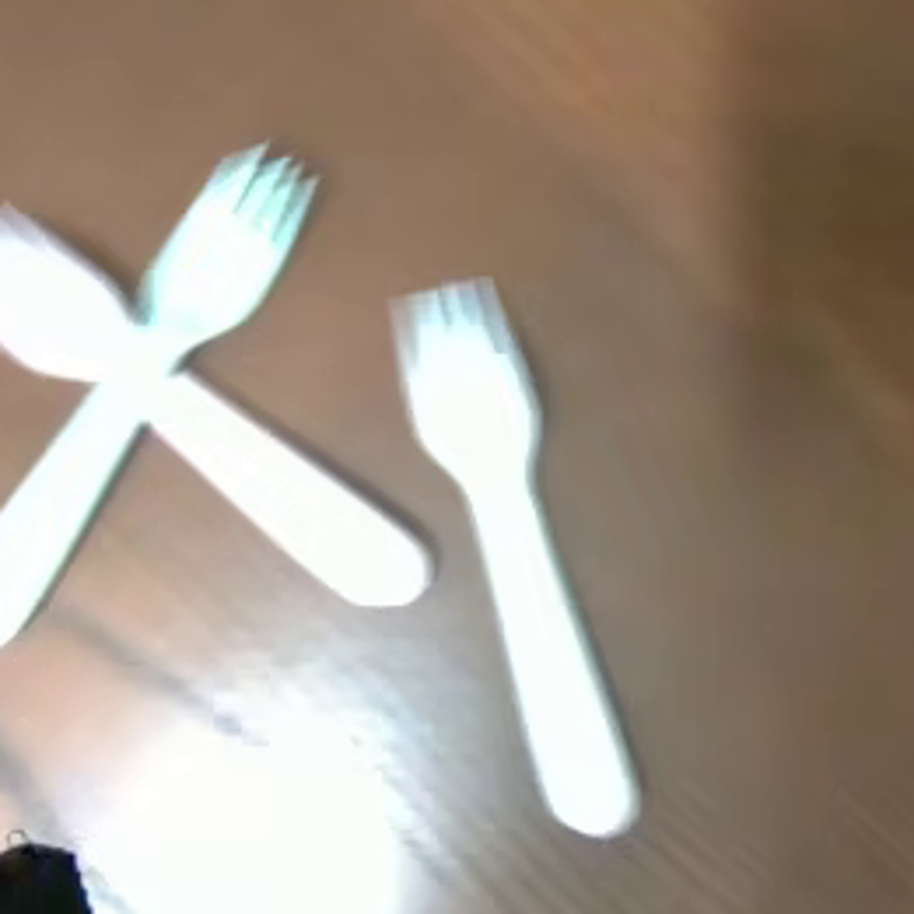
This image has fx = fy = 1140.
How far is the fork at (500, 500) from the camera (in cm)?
32.4
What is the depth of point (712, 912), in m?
0.33
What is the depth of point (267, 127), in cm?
31.9
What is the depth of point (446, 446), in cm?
32.0
